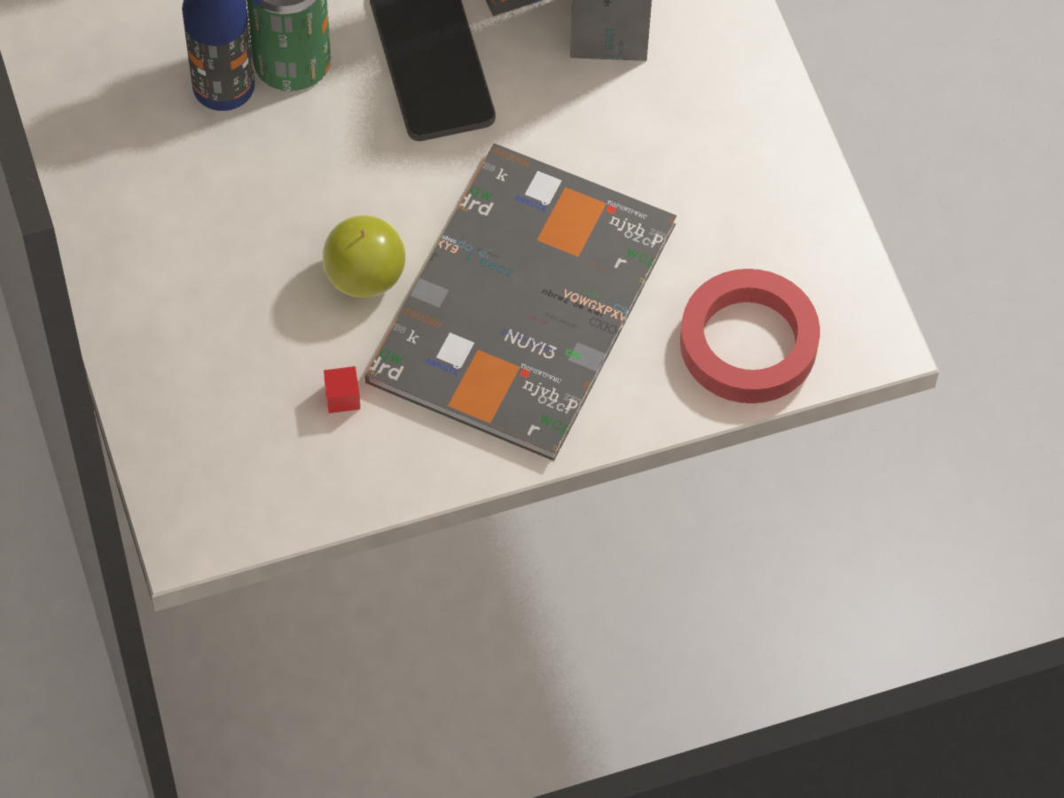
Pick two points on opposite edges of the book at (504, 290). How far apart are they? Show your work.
True size ≈ 16.9 cm
Edges: (432, 253), (613, 346)
Apparent size = √((613 - 432)² + (346 - 253)²) = 203 px
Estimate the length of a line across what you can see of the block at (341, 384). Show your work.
True size ≈ 3.5 cm
Edges: (339, 368), (345, 411)
Apparent size = √((345 - 339)² + (411 - 368)²) = 43 px
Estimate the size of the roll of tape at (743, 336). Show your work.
True size ≈ 11.2 cm
Edges: (680, 336), (819, 336)
Apparent size = 819 - 680 = 139 px
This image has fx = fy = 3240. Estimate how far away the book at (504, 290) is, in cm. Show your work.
Depth = focal length × true size / apparent size = 3240 × 16.9 / 203 = 269.7 cm
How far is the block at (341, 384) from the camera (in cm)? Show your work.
Depth = focal length × true size / apparent size = 3240 × 3.5 / 43 = 263.7 cm
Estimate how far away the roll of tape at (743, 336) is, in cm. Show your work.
Depth = focal length × true size / apparent size = 3240 × 11.2 / 139 = 261.1 cm
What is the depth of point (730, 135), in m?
2.72
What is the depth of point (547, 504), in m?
3.24
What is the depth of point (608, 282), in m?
2.63
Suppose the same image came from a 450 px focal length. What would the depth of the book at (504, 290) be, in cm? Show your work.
Depth = focal length × true size / apparent size = 450 × 16.9 / 203 = 37.5 cm
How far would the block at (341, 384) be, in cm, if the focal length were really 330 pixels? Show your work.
Depth = focal length × true size / apparent size = 330 × 3.5 / 43 = 26.9 cm
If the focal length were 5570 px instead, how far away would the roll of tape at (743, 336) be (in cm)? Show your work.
Depth = focal length × true size / apparent size = 5570 × 11.2 / 139 = 448.8 cm
